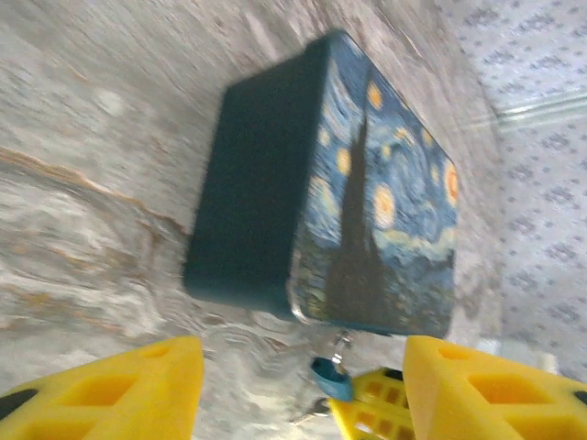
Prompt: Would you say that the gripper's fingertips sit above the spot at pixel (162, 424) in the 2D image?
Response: Yes.

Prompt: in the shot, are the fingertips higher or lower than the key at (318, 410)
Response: Higher.

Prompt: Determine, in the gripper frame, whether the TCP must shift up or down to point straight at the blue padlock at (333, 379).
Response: Down.

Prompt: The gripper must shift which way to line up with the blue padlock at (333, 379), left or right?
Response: Right.

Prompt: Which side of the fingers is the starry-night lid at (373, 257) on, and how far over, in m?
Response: Right 0.033m.

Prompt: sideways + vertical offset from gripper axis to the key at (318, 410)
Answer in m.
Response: Right 0.012m, then down 0.157m.

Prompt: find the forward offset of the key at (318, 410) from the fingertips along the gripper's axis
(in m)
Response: 0.101m.

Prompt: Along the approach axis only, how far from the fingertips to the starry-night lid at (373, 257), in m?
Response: 0.077m.

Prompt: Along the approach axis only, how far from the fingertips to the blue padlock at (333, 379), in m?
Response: 0.081m.

